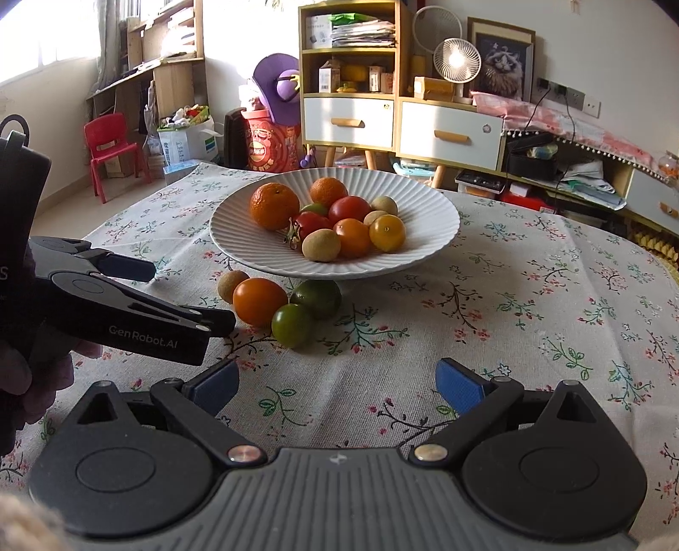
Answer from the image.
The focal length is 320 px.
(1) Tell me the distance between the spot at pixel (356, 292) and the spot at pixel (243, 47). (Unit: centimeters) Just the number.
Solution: 169.3
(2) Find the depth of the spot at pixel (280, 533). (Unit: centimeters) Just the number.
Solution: 3.4
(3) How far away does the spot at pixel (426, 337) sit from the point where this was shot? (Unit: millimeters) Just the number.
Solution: 192
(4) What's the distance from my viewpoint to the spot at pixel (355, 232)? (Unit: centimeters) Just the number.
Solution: 23.8
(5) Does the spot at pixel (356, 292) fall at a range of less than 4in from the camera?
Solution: nope
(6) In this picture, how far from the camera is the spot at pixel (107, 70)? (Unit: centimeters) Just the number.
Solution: 141.6
